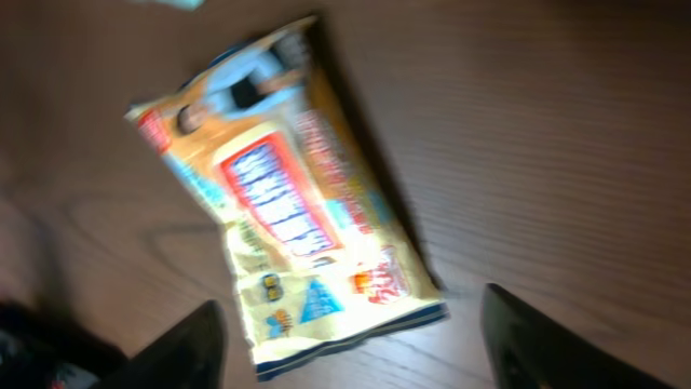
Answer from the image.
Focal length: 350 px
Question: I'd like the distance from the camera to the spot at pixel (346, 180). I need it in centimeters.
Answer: Roughly 20.7 cm.

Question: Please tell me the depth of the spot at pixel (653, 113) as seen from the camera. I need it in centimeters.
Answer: 18.0 cm, roughly.

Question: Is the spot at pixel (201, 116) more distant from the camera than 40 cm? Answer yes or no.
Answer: no

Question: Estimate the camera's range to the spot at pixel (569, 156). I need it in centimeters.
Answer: I'd estimate 19.7 cm.

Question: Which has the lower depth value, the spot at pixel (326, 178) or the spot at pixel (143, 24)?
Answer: That's the spot at pixel (326, 178).

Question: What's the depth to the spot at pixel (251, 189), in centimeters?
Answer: Roughly 20.8 cm from the viewpoint.

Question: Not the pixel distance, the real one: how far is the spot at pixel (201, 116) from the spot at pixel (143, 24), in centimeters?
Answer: About 13.0 cm.

